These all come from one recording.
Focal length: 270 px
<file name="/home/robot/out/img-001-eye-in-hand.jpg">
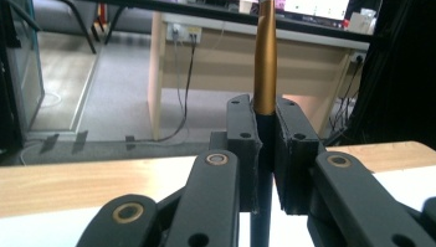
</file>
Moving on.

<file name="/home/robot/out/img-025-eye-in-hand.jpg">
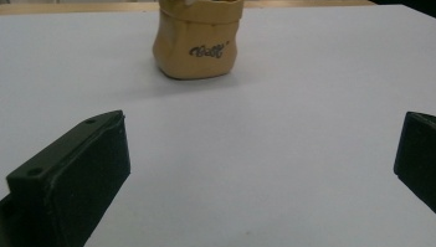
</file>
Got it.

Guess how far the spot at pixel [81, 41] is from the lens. 12.0 inches
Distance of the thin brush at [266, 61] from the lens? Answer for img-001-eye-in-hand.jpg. 3.8 inches
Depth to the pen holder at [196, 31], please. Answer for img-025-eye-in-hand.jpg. 9.1 inches
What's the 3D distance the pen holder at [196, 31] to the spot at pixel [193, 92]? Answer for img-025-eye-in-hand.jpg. 2.1 inches
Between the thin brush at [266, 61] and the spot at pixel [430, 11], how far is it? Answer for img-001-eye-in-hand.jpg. 56.2 inches
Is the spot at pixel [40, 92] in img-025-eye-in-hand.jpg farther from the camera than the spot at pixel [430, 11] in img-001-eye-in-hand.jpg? no
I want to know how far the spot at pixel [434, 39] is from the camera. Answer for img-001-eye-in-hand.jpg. 42.4 inches
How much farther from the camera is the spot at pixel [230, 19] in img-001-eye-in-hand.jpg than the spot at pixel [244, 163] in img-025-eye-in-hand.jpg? 31.6 inches
